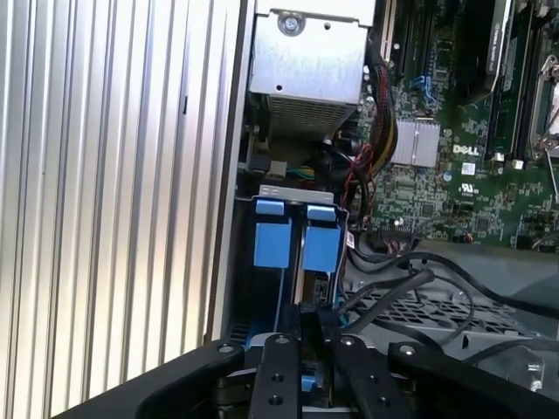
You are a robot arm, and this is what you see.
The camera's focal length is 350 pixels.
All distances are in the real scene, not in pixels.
- Euclidean the spot at pixel (x=493, y=352)–the spot at pixel (x=477, y=142): 19.9 centimeters.
- depth of the spot at pixel (x=111, y=118): 34.9 centimeters.
- more distant: the spot at pixel (x=493, y=352) or the spot at pixel (x=189, y=326): The spot at pixel (x=189, y=326).
- real distance the spot at pixel (x=189, y=326) to the spot at pixel (x=483, y=229): 31.9 centimeters.
- the spot at pixel (x=393, y=218) depth: 34.3 centimeters.
- camera-to-spot at pixel (x=58, y=341) distance: 35.6 centimeters.
